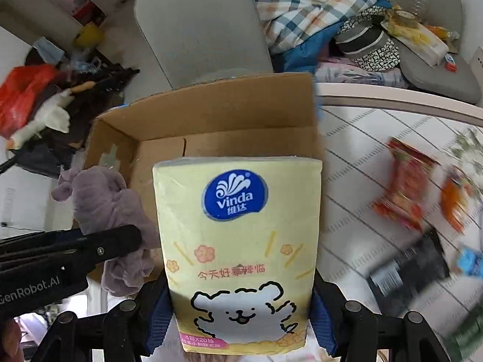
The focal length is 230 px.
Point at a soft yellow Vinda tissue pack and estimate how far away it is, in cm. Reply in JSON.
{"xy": [238, 223], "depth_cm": 8.0}
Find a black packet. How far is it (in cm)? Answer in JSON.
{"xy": [396, 282], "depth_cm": 18.3}
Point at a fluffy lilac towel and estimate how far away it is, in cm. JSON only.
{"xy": [104, 203], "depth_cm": 14.0}
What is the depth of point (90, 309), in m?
0.313
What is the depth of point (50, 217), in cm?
143.6
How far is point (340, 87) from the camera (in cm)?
24.5
